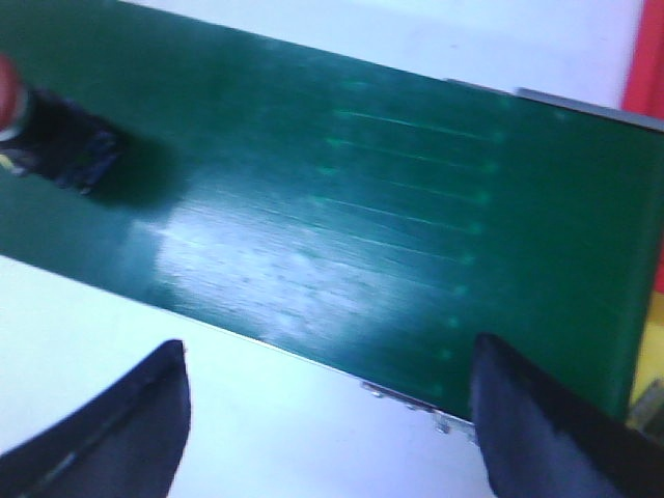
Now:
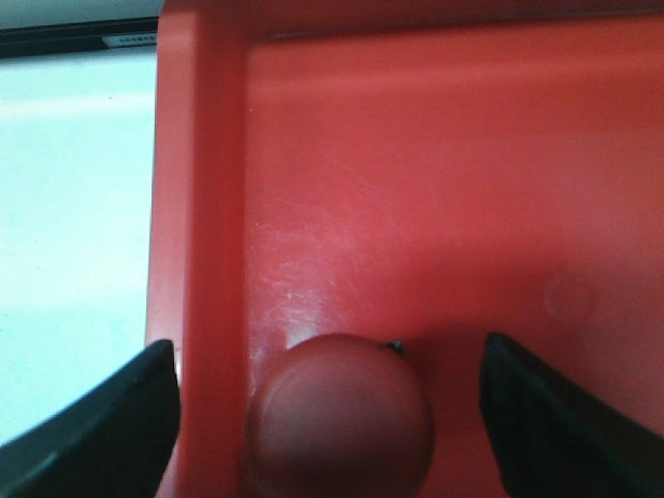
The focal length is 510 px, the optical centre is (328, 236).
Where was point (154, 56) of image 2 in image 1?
out of view
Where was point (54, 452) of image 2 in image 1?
on the gripper
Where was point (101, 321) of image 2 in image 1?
[553, 55]
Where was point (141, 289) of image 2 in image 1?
[581, 46]
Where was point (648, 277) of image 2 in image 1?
out of view
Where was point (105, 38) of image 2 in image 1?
out of view
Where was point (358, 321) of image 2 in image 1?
out of view
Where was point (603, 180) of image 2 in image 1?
out of view
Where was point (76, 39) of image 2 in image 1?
out of view
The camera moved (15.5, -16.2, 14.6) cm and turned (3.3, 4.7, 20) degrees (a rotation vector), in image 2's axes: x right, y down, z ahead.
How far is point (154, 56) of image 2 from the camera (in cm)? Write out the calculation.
In image 1: out of view, so can't triangulate
Depth by eye: about 21.4 cm
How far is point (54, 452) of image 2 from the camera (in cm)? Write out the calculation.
In image 1: it moves with the camera, so can't triangulate
Depth by eye: about 7.1 cm
